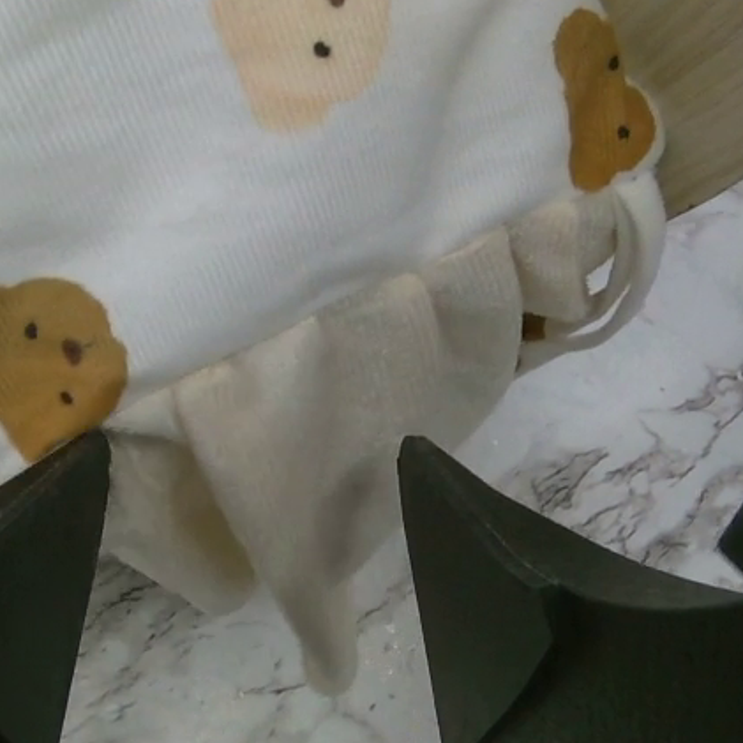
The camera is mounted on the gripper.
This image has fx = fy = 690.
- is the rounded plywood headboard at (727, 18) left of the jaws
- no
- How much further along its pointing direction must the tool tip go to reach the level of the rounded plywood headboard in metres? Roughly is fine.
- approximately 0.07 m
